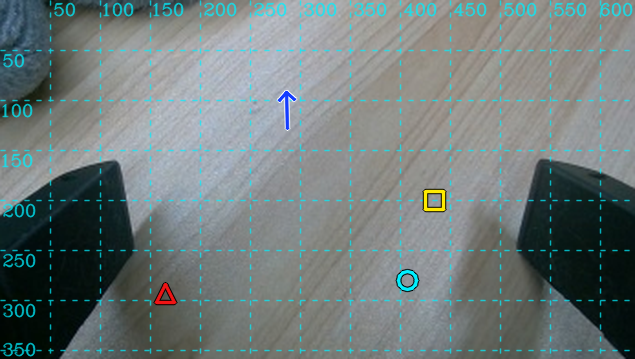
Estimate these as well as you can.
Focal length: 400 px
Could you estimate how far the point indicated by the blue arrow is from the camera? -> 11.2cm
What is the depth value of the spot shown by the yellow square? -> 10.1cm
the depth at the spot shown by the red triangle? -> 8.7cm
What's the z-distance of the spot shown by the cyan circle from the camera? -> 9.2cm
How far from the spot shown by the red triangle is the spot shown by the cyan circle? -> 5.5cm
